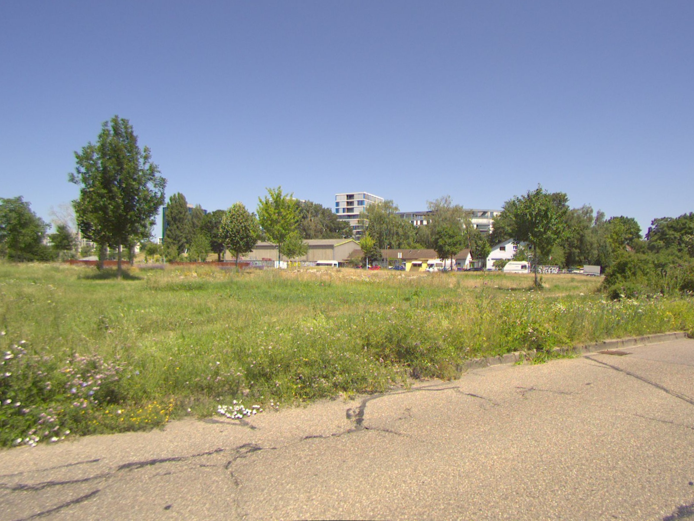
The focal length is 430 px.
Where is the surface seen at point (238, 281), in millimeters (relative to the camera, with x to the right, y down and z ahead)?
(-5021, 960, 19662)

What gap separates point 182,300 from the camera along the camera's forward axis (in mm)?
12471

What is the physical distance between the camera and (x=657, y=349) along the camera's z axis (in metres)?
7.90

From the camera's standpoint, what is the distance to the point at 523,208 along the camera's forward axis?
22.0m

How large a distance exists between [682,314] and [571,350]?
4977 millimetres

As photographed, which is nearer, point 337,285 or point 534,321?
point 534,321

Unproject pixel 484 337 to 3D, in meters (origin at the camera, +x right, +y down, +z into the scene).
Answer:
(2.33, 1.25, 7.28)

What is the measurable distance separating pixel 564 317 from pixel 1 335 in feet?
29.4

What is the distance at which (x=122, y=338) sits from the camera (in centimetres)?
658

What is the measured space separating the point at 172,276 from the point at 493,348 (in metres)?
19.7

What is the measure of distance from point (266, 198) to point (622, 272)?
24388mm

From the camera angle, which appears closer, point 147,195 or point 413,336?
point 413,336

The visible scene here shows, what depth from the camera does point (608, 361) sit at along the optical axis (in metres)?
6.80

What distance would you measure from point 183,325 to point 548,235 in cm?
1944

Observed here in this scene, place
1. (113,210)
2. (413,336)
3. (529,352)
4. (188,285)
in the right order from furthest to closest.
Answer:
(113,210), (188,285), (529,352), (413,336)

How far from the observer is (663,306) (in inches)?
408

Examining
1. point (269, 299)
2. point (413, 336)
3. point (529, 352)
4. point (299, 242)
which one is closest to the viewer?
point (413, 336)

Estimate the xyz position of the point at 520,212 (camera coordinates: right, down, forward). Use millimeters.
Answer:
(9444, -2478, 23436)

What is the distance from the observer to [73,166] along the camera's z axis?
80.4 feet

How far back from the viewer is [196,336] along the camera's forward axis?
6.84 meters

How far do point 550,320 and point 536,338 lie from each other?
1.07m

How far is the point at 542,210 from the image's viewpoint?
22.1 meters

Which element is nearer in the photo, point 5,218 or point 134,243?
point 5,218
